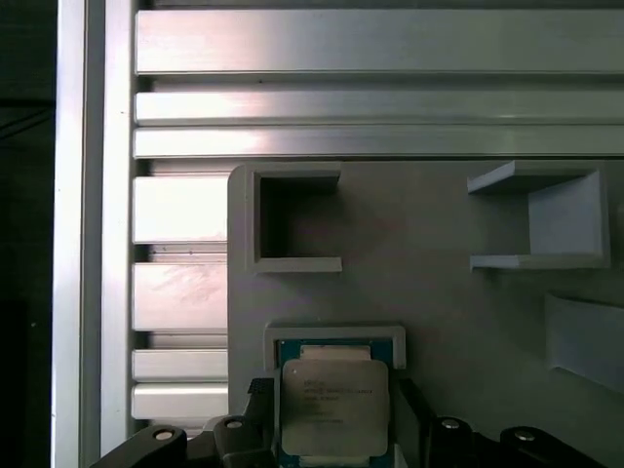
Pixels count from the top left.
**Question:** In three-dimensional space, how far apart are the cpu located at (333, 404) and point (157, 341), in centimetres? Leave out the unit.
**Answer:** 8.7

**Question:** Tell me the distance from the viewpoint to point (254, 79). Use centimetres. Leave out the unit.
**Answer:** 18.3

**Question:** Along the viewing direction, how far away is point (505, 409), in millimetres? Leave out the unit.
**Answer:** 170

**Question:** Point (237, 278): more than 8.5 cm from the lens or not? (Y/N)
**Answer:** Y

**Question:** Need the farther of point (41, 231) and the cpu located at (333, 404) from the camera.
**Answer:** point (41, 231)

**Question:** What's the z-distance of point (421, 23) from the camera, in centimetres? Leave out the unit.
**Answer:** 18.2

